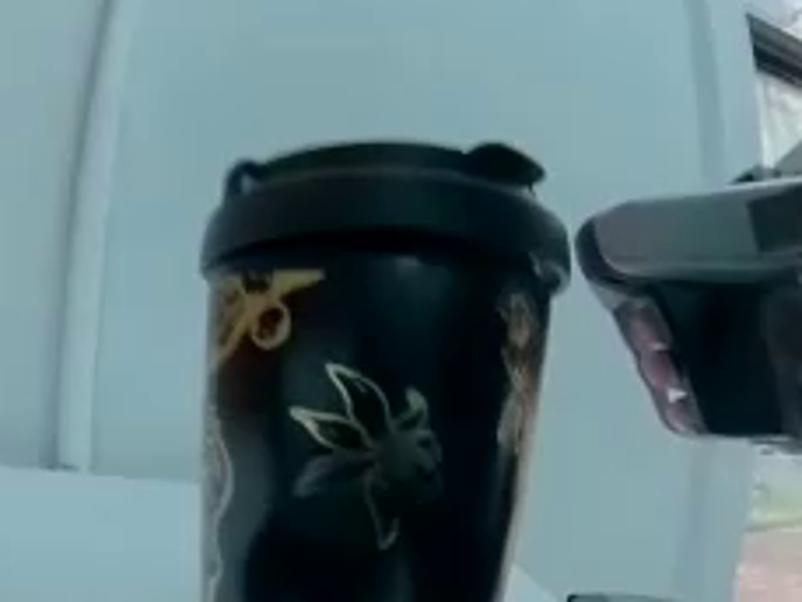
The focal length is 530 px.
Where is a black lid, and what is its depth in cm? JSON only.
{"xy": [379, 194], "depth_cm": 8.7}
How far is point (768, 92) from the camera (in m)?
1.087
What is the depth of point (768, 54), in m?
1.010
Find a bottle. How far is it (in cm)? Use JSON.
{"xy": [372, 519], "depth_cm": 9.2}
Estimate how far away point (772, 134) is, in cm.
108.9
